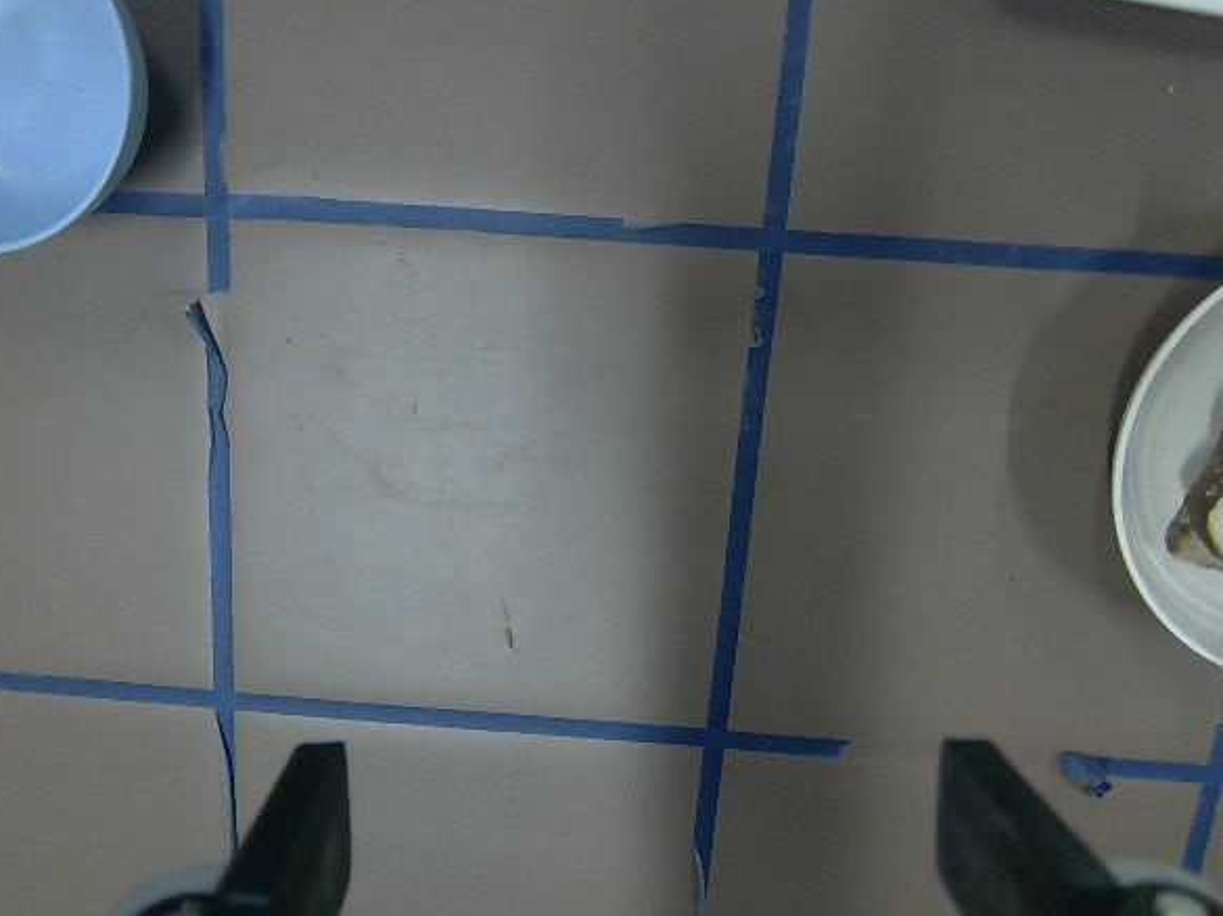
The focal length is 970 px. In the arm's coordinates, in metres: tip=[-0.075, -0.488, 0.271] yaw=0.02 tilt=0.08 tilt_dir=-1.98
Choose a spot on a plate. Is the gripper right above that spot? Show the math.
Plate: at (1173, 413)
Where the gripper would land: (612, 428)
Error right in the image ≈ 0.241 m
Error up in the image ≈ 0.004 m
Image right, in the arm's axes = (cos(yaw), sin(yaw)) = (cos(0.02), sin(0.02)) = (1.000, 0.020)
Image up, in the arm's axes = (-sin(yaw), cos(yaw)) = (-0.020, 1.000)
Move = error right × image right + error up × image up = 0.241 × (1.000, 0.020) + 0.004 × (-0.020, 1.000) = (0.241, 0.009) m
Goal = tip + move = (-0.075, -0.488) + (0.241, 0.009) = (0.166, -0.479) m
Distance to move = √(0.241² + 0.009²) = 0.241 m
Lined up (within 0.02 m)? 0.241 ≥ 0.02, so no
